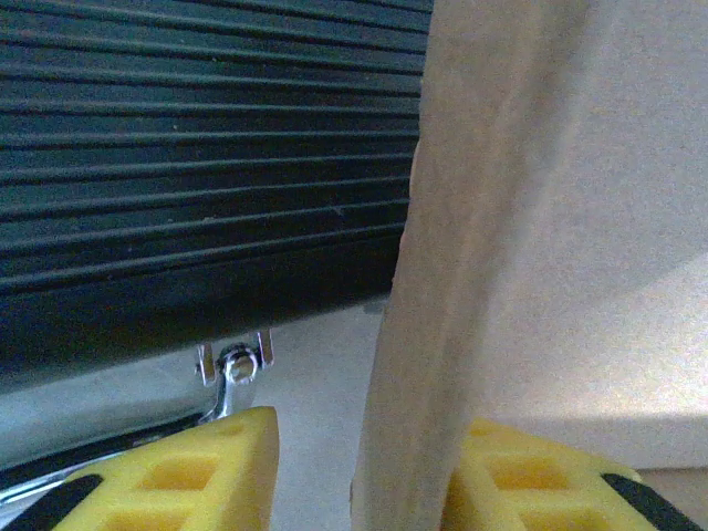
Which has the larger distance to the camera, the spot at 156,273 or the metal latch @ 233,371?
My answer is the metal latch @ 233,371.
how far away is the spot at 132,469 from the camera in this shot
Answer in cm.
Around 7 cm.
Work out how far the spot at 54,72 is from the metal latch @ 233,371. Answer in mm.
Around 75 mm.
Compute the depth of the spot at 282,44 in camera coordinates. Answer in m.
Somewhere near 0.08 m.
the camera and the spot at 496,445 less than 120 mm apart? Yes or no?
yes
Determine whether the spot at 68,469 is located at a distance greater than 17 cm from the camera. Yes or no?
no
